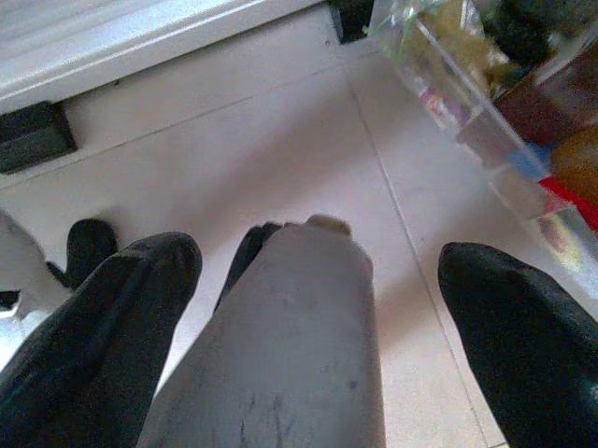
Which one is closer up, the tiled floor @ (281,130) or the point at (538,411)? Reply in plain English.
In this photo, of the tiled floor @ (281,130) and the point at (538,411), the one closer to the camera is the point at (538,411).
How far back from the lens is the point at (339,82), in millimeters? No need to be exact. Reply in plain English.
The distance from the camera to the point at (339,82) is 568 mm.
Give me the direct distance from the tiled floor @ (281,130) to the point at (538,411). I need it in millimeters. No need to be exact. Reply in plain English.
The vector from the tiled floor @ (281,130) to the point at (538,411) has a length of 538 mm.
When you look at this picture and think about how far things are from the camera, which would you say is nearer, the point at (131,289) or the point at (67,183)? Reply in plain English.
Weighing the point at (131,289) against the point at (67,183) for camera distance, the nearer is the point at (131,289).
In three-dimensional space, how far apart are the point at (67,183) and the point at (206,108), in millimeters? No need to be exact. Reply in plain English.
In the real scene, the point at (67,183) and the point at (206,108) are separated by 237 mm, point to point.
How far apart, point to point, are the point at (131,289) and the point at (216,181), in millimeters? No need to be exact. Reply in plain English.
The Euclidean distance from the point at (131,289) to the point at (216,181) measures 511 mm.
What's the range from the camera to the point at (306,357), in millimeters? No need to be exact. Reply in plain English.
The camera sees the point at (306,357) at a depth of 100 mm.
